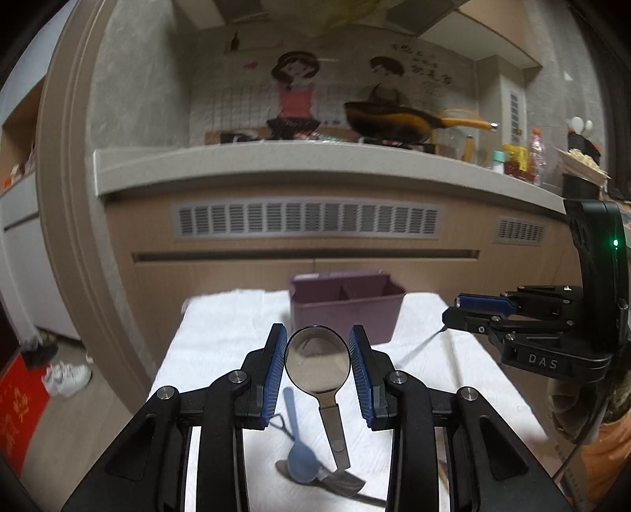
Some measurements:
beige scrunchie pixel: beige scrunchie not found
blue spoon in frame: yes
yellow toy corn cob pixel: not in frame
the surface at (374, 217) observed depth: 48 cm
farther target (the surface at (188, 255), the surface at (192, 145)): the surface at (192, 145)
